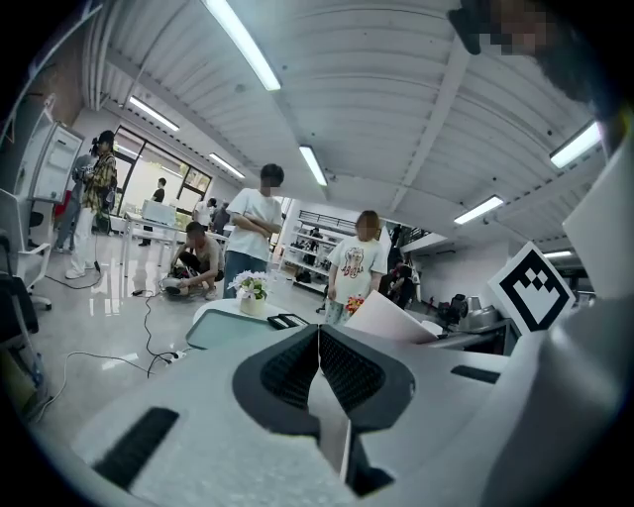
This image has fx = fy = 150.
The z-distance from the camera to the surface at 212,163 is 12.4 ft.
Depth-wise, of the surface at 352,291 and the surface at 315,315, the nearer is the surface at 352,291.
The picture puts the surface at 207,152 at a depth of 10.3 ft.
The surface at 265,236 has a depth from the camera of 4.0 ft.
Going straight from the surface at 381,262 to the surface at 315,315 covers 5.6 ft.
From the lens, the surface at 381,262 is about 4.0 ft away.
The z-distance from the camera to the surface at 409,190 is 9.0 ft.
